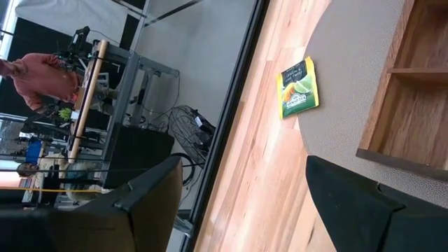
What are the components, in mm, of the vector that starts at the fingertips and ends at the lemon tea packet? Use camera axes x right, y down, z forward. (92, -87, 216)
